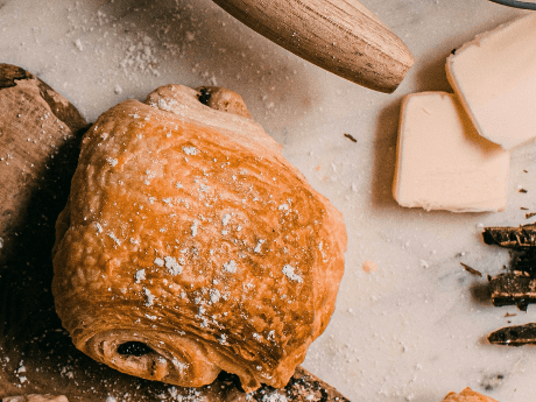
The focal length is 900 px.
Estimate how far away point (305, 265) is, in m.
0.257
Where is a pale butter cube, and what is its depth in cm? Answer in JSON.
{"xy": [516, 83], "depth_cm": 29.3}
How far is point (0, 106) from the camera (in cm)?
27.5
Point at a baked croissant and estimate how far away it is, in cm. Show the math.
Pixel: (194, 245)
Endpoints: (115, 106), (277, 386)
Size in pixels = √((277 - 115)² + (386 - 106)²) = 323 px
True size ≈ 9.2 cm
Depth = focal length × true size / size in pixels = 900 × 9.2 / 323 = 25.6 cm
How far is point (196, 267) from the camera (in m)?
0.253
